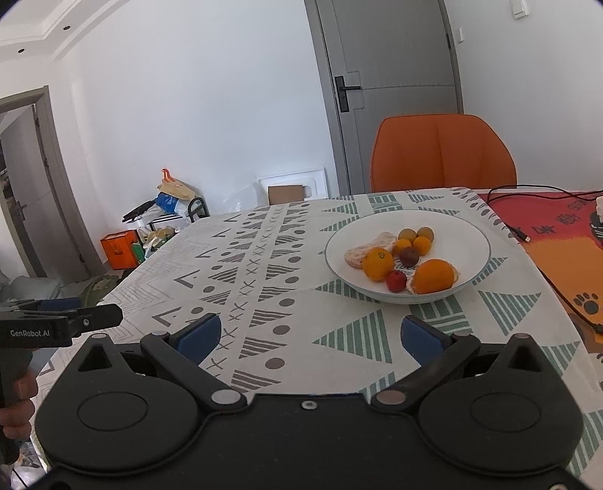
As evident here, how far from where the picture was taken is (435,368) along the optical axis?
0.217 ft

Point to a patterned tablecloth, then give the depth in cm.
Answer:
(271, 264), 40.9 cm

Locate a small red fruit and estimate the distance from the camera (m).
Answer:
(396, 281), 0.292 m

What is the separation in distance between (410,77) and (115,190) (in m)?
2.45

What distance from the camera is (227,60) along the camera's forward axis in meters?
1.47

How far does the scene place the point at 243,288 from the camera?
0.37 meters

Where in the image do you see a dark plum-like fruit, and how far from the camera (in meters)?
(409,256), 0.329 meters

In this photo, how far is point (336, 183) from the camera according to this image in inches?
70.75

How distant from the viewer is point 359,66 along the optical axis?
4.620 ft

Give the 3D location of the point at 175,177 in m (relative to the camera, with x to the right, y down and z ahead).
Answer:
(-1.009, -0.537, 1.901)

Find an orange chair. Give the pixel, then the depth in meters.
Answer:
(443, 151), 0.768 meters

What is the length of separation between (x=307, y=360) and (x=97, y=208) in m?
2.79

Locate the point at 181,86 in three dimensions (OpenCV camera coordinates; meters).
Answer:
(-0.889, -1.128, 1.568)

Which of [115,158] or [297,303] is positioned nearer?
[297,303]

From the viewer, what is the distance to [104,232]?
221.8 cm

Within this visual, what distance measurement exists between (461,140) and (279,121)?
1218 mm

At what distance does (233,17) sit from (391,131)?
1471mm

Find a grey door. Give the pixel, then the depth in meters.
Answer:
[392, 75], 1.407 meters

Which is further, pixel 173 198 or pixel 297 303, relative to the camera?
pixel 173 198

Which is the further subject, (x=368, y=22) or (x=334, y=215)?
(x=368, y=22)

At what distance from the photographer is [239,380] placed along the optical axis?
0.770ft

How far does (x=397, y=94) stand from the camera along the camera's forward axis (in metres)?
1.46

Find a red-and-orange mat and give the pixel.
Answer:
[558,241]
